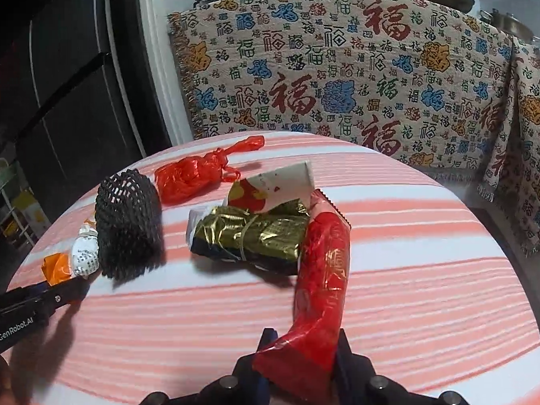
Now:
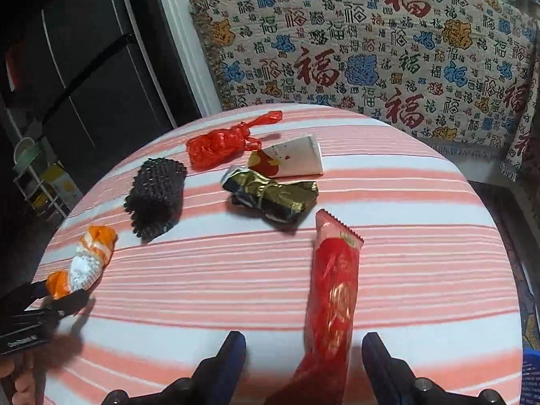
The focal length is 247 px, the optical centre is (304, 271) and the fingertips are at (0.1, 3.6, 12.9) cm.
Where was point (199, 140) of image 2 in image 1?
[169, 169]
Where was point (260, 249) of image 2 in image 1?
[248, 307]
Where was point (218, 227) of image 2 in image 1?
[195, 277]
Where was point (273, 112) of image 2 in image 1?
[254, 137]
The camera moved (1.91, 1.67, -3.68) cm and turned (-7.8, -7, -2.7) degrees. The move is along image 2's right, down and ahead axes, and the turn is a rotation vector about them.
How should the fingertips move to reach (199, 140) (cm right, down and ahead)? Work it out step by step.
Same point in image 1: (169, 169)
Lens distortion: too large to triangulate
Depth: about 25.0 cm
Right of the camera: about -12.9 cm
Down from the camera: about -16.0 cm
Offset = (right, down, depth) - fingertips = (-12.9, -16.0, 25.0) - (0.1, 3.6, 12.9) = (-13.0, -19.6, 12.1) cm
Between the fingers? no
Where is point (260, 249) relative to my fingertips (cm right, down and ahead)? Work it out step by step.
Same point in image 1: (248, 307)
Lens distortion: small
Without the rotation = (248, 307) rotated by (7.8, 7, 2.7) degrees = (279, 271)
Parallax in y = 271 - 249 = 22 px
Pixels from centre = 271 - 271 = 0 px
Depth = (focal length * move down - pixels from centre * move ahead) / parallax = (247 * 1.67 - 0 * (-3.68)) / 22 = (412.49 - 0) / 22 = 412.49 / 22 = 18.7 cm
Right of the camera = (x - centre x) * depth / focal length = (260 - 304) * 18.7 / 247 = -3.3 cm
Down from the camera = (y - centre y) * depth / focal length = (249 - 271) * 18.7 / 247 = -1.7 cm
Offset = (right, down, depth) - fingertips = (-3.3, -1.7, 18.7) - (0.1, 3.6, 12.9) = (-3.4, -5.3, 5.8) cm
Between the fingers? no
